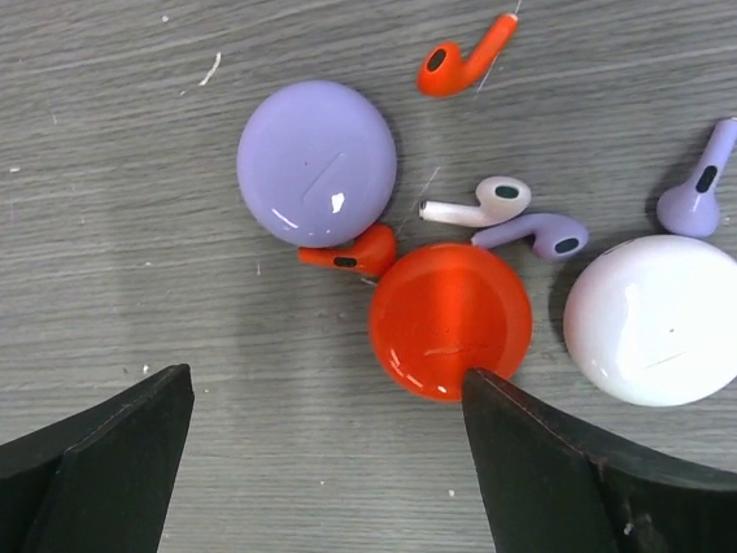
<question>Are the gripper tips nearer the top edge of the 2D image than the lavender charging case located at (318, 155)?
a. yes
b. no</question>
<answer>b.</answer>
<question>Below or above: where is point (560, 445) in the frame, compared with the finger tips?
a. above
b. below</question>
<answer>b.</answer>
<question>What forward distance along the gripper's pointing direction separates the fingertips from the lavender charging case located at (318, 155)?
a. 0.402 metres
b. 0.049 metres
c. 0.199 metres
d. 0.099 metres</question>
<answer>b.</answer>
